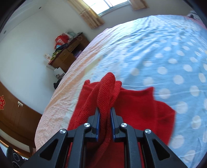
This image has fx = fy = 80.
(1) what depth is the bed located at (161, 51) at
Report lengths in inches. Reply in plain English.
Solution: From the lens, the bed located at (161, 51) is about 8.5 in away.
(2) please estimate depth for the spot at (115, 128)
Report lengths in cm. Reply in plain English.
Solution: Along the camera's viewing axis, the spot at (115, 128) is 7.2 cm out.
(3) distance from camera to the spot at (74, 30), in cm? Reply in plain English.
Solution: The camera is separated from the spot at (74, 30) by 184.1 cm.
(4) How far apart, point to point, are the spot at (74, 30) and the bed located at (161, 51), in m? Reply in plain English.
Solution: Measured point to point, the spot at (74, 30) and the bed located at (161, 51) are 2.588 m apart.
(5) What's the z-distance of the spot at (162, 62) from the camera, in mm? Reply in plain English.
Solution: The spot at (162, 62) is at a depth of 196 mm.
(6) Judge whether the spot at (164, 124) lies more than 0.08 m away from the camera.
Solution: yes
